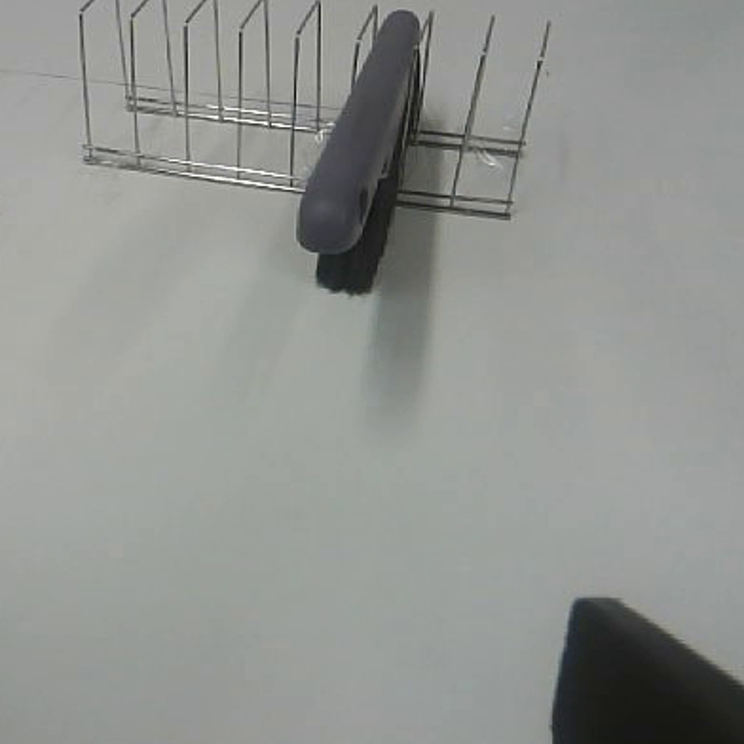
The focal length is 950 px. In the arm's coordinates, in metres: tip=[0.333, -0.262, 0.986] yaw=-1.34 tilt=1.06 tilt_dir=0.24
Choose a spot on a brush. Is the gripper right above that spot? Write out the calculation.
Brush: at (359, 139)
Spot straight below the gripper: below the image
Error right in the image ≈ 0.050 m
Error up in the image ≈ 0.330 m
Image right, in the arm's axes = (cos(yaw), sin(yaw)) = (cos(-1.34), sin(-1.34)) = (0.229, -0.973)
Image up, in the arm's axes = (-sin(yaw), cos(yaw)) = (0.973, 0.229)
Move = error right × image right + error up × image up = 0.050 × (0.229, -0.973) + 0.330 × (0.973, 0.229) = (0.333, 0.027) m
New position = tip + move = (0.333, -0.262) + (0.333, 0.027) = (0.666, -0.235) m
Distance to move = √(0.333² + 0.027²) = 0.334 m
Lined up (within 0.02 m)? 0.334 ≥ 0.02, so no
